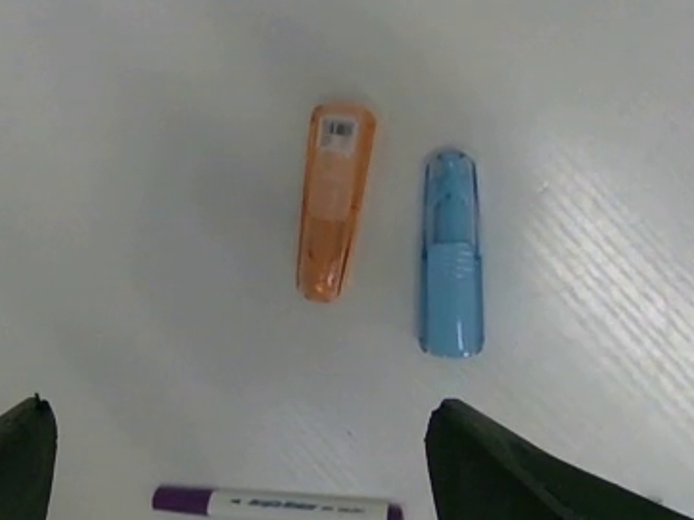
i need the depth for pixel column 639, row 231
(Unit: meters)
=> 0.317 m from the camera.
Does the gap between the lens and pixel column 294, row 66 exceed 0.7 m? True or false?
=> False
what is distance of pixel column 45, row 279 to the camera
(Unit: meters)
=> Roughly 0.363 m.
